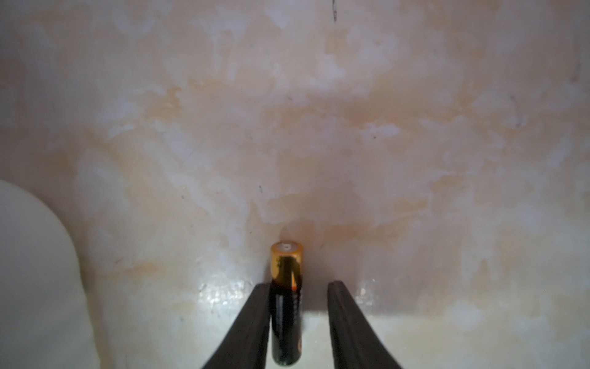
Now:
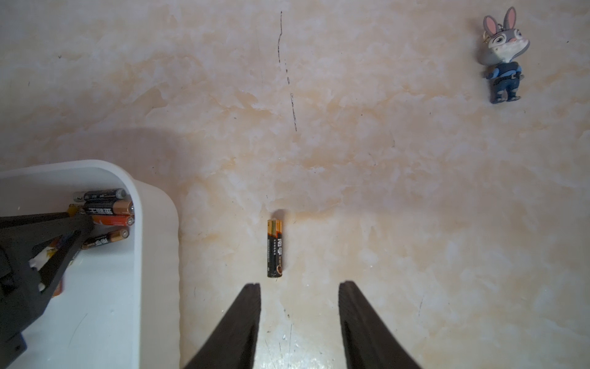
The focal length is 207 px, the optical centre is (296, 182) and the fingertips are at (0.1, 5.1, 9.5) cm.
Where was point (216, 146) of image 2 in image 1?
[128, 55]
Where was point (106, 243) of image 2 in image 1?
out of view
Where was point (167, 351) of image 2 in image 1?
out of view
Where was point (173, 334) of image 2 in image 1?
out of view
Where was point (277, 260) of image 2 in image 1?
[297, 333]
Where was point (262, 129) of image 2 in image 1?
[244, 11]
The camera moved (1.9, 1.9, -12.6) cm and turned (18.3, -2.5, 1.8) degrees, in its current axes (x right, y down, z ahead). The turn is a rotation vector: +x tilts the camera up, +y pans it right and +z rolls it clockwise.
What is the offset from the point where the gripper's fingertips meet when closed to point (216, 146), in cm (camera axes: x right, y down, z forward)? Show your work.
In image 1: (128, 55)
Lens distortion: small
Corrected for the turn = (128, 55) rotated by (-18.3, 2.5, -1.8) degrees = (159, 140)
Disparity in x = 159 - 216 = -57 px
Pixels from centre = 159 - 296 = -137 px
Depth = (focal length * move right - pixels from centre * move ahead) / disparity = (207 * 1.9 - (-137) * (-12.6)) / (-57) = (393.3 - 1726.2) / (-57) = -1332.9 / (-57) = 23.4 cm
Right of the camera ~ -9.1 cm
Down from the camera ~ -3.8 cm
Offset = (right, down, depth) - fingertips = (-9.1, -3.8, 23.4) - (0.1, 5.1, 9.5) = (-9.2, -8.9, 13.9) cm
Between the fingers? no
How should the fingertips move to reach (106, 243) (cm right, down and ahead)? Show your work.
In image 1: out of view, so can't triangulate
Depth ~ 20.9 cm
Right of the camera ~ -19.4 cm
Down from the camera ~ 5.8 cm
Offset = (right, down, depth) - fingertips = (-19.4, 5.8, 20.9) - (0.1, 5.1, 9.5) = (-19.5, 0.7, 11.4) cm
Between the fingers? no
